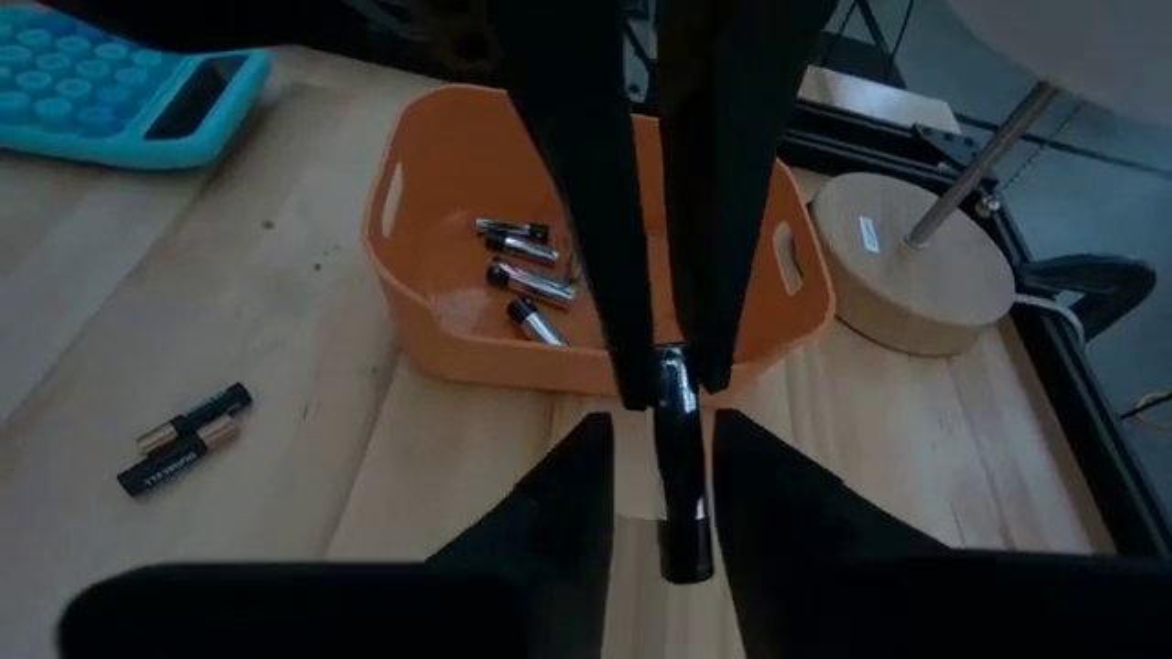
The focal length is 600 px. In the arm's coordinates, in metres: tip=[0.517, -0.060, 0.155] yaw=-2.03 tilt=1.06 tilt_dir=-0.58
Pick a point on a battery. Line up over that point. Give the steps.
Battery: at (672, 372)
Where the gripper would land: (647, 434)
Error right in the image ≈ 0.002 m
Error up in the image ≈ 0.007 m
Image right, in the arm's axes = (cos(yaw), sin(yaw)) = (cos(-2.03), sin(-2.03)) = (-0.443, -0.896)
Image up, in the arm's axes = (-sin(yaw), cos(yaw)) = (0.896, -0.443)
Move = error right × image right + error up × image up = 0.002 × (-0.443, -0.896) + 0.007 × (0.896, -0.443) = (0.005, -0.005) m
Goal = tip + move = (0.517, -0.060) + (0.005, -0.005) = (0.522, -0.065) m
Length of the move = √(0.005² + (-0.005)²) = 0.007 m
Lined up already (within 0.02 m)? 0.007 < 0.02, so yes
